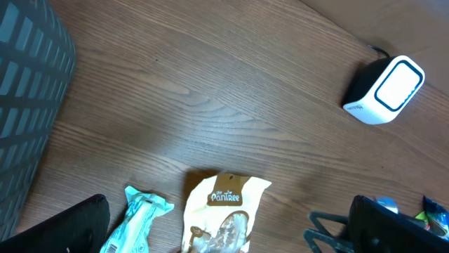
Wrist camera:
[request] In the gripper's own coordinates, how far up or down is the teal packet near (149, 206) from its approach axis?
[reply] 19.3 centimetres down
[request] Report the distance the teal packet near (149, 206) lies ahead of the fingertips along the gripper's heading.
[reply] 19.0 centimetres
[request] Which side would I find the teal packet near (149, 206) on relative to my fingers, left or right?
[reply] left
